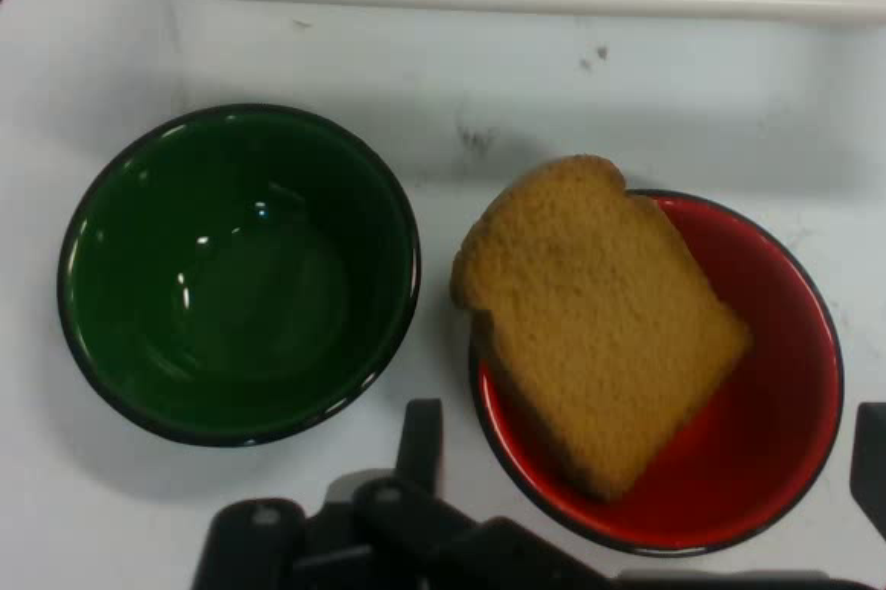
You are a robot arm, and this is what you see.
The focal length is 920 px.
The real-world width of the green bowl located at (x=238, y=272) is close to 15.0 centimeters.
